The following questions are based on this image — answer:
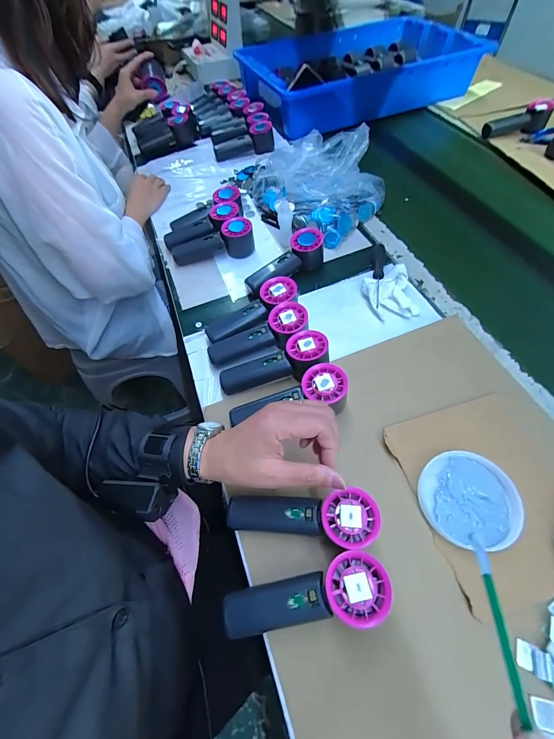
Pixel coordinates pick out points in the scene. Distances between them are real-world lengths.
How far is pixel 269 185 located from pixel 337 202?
0.543 ft

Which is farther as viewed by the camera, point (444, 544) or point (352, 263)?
point (352, 263)

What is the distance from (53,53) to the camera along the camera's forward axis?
1.534 feet

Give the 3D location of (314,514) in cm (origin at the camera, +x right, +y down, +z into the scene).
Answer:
(3.8, 15.1, 32.7)

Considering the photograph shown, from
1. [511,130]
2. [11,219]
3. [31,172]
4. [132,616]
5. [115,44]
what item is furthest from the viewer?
[115,44]

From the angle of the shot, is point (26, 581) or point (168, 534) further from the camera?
point (168, 534)

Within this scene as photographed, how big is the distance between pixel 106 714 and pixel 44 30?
747 millimetres

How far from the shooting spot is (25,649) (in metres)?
0.153

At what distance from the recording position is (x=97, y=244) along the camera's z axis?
53.9 centimetres

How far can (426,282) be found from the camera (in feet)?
1.819

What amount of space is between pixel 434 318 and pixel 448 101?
2.874 feet

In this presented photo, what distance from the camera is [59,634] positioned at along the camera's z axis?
16.9 centimetres

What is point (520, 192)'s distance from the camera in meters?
0.675

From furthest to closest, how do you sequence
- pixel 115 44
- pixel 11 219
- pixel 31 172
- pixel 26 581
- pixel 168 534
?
pixel 115 44 > pixel 11 219 > pixel 31 172 > pixel 168 534 > pixel 26 581

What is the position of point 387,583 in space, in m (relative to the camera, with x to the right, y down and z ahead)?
(0.099, 0.193, 0.284)

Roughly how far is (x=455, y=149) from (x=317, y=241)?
1.981ft

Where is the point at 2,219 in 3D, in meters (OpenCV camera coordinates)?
(-0.453, -0.247, 0.511)

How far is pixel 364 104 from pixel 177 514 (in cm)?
107.2

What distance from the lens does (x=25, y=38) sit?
1.426 ft

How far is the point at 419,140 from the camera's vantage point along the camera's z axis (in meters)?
0.876

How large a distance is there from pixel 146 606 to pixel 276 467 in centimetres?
13.8

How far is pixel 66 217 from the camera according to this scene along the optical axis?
49.8cm

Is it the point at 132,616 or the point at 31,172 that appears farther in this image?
the point at 31,172
